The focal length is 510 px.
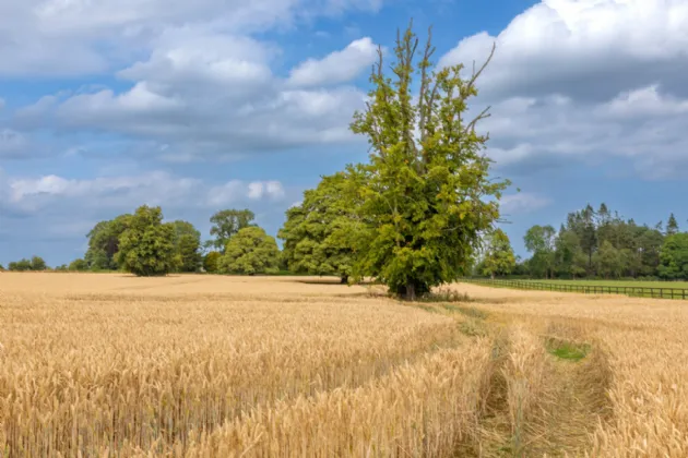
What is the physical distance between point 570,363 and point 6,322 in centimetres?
1450

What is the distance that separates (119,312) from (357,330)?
9.85 meters

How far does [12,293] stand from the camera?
99.3ft

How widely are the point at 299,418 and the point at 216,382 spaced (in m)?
1.85

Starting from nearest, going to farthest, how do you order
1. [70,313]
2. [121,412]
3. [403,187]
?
[121,412], [70,313], [403,187]

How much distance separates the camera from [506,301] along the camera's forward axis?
34688 millimetres

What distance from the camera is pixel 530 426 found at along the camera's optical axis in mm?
7211

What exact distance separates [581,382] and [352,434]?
7.51 m

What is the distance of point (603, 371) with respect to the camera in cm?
970

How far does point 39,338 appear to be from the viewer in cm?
905

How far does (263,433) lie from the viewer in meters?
4.20

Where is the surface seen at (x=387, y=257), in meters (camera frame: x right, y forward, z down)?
(2.74, 32.25, 1.84)

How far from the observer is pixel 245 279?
75.7m

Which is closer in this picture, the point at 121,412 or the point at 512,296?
the point at 121,412

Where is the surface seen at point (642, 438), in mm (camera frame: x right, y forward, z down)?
(2445, 4148, 1721)

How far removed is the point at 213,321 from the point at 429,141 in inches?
860

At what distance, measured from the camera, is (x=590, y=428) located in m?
7.39

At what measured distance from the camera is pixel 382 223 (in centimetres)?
3322

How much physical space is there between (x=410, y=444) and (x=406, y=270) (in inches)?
1058

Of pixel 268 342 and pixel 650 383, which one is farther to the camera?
pixel 268 342

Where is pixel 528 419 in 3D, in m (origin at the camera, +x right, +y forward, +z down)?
(2.68, 7.38, 2.77)

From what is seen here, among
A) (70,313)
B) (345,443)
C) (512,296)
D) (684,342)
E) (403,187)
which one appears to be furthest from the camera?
(512,296)

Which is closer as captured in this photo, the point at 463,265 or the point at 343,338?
the point at 343,338
